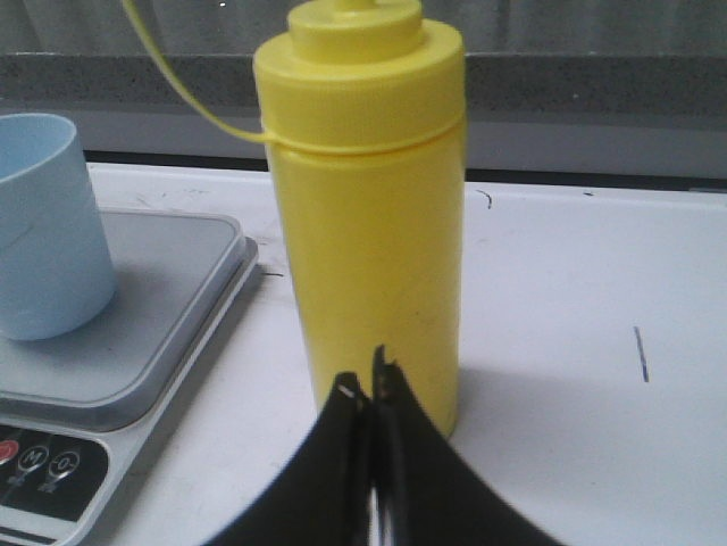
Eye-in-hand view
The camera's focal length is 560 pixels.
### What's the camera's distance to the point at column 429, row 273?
The point at column 429, row 273 sits 17.7 cm from the camera.

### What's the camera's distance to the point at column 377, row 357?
The point at column 377, row 357 sits 18.6 cm from the camera.

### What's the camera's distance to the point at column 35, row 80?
The point at column 35, row 80 sits 46.3 cm from the camera.

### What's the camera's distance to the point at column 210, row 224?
The point at column 210, row 224 sits 33.2 cm from the camera.

